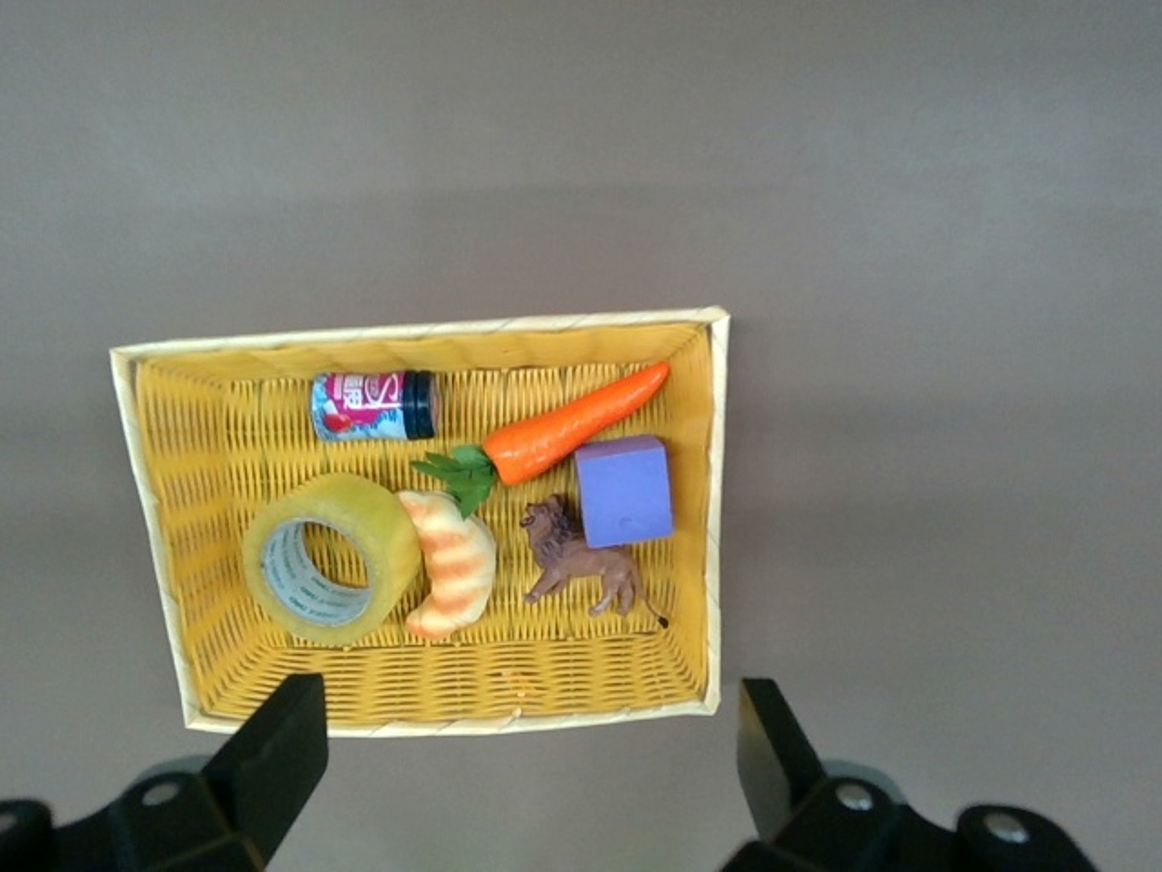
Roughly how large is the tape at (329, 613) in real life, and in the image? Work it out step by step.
Real span ~ 11.6 cm
Edges: (259, 603), (407, 518)
Span in pixels = sqrt((407 - 259)**2 + (603 - 518)**2) = 171 px
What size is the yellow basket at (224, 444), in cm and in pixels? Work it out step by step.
Real span ~ 37.7 cm
Edges: (153, 548), (718, 512)
Span in pixels = sqrt((718 - 153)**2 + (548 - 512)**2) = 566 px
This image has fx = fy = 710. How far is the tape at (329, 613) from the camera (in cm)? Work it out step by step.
Distance from the camera = focal length * real span / span in pixels = 710 * 11.6 / 171 = 48.2 cm
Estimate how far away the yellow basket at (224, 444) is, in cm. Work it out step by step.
Distance from the camera = focal length * real span / span in pixels = 710 * 37.7 / 566 = 47.3 cm
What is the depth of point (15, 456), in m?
0.51
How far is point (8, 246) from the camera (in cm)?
47.6
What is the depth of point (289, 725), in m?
0.13
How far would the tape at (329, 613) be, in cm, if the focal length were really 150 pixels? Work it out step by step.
Distance from the camera = focal length * real span / span in pixels = 150 * 11.6 / 171 = 10.2 cm
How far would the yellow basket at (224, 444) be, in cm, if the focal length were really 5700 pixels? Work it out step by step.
Distance from the camera = focal length * real span / span in pixels = 5700 * 37.7 / 566 = 379.7 cm
